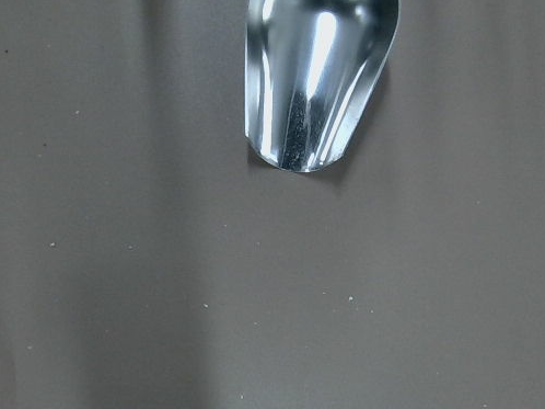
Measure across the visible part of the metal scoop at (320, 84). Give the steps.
Actual size ~ 8.5 cm
Opposite edges: (246, 84), (374, 84)
Size in pixels = 374 - 246 = 128 px
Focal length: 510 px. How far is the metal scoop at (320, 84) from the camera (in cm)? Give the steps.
Depth = focal length * actual size / size in pixels = 510 * 8.5 / 128 = 33.9 cm
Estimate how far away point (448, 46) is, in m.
0.364
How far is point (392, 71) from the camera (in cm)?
36.4
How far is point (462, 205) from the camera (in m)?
0.363
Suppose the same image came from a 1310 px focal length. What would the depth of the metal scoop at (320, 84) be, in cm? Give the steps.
Depth = focal length * actual size / size in pixels = 1310 * 8.5 / 128 = 87.0 cm
